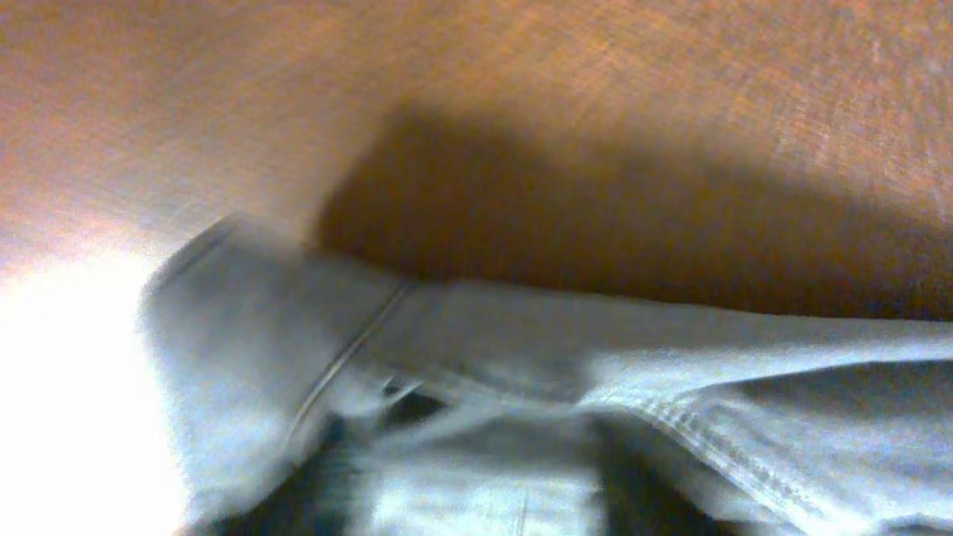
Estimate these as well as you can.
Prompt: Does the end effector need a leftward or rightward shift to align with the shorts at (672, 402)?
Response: right

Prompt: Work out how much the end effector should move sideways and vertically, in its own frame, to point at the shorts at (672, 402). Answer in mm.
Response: right: 58 millimetres, down: 26 millimetres

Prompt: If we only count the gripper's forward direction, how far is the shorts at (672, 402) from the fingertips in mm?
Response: 41 millimetres

